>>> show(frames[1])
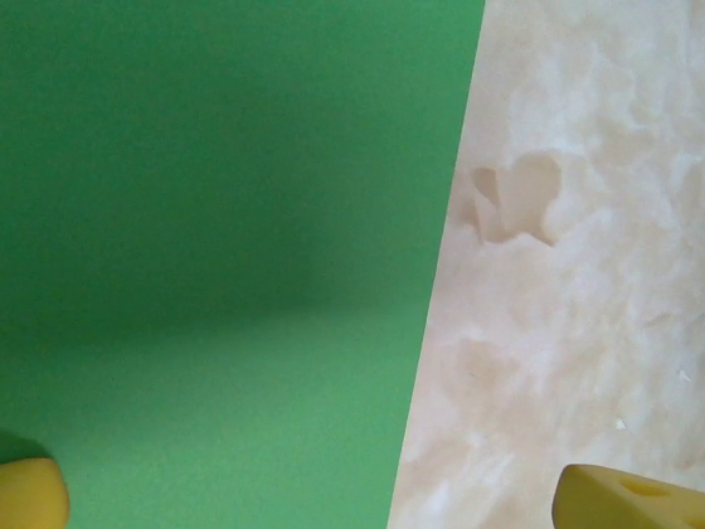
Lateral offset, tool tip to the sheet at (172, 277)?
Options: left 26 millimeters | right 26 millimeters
left 26 millimeters
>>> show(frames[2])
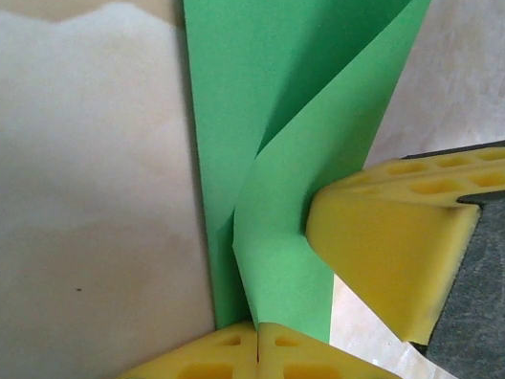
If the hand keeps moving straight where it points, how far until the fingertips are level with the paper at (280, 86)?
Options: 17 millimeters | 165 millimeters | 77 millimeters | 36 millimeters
17 millimeters
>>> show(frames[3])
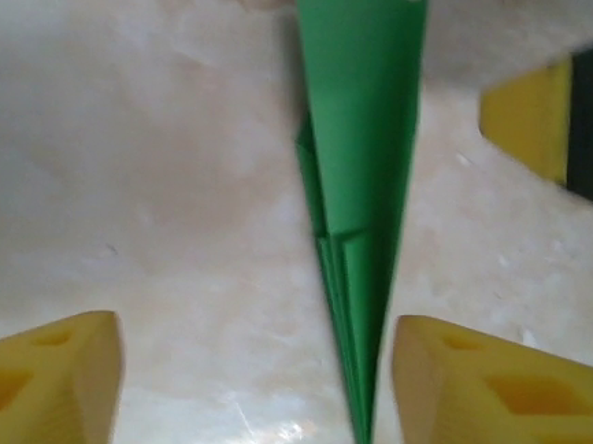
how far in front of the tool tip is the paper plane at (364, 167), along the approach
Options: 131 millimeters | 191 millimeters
131 millimeters
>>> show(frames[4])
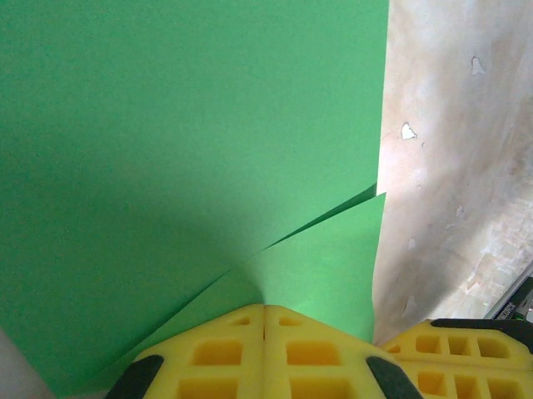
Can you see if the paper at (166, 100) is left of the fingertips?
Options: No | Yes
Yes
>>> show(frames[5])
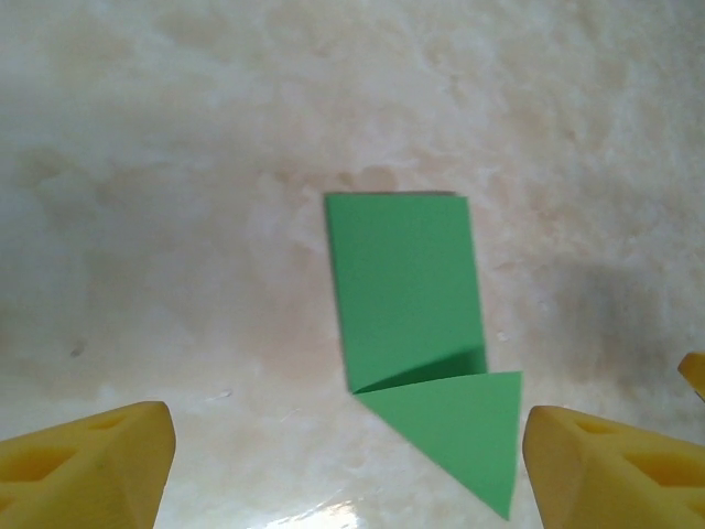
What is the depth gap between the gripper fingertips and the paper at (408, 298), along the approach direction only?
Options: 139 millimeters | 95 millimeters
139 millimeters
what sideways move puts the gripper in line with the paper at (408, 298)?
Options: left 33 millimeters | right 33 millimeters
right 33 millimeters
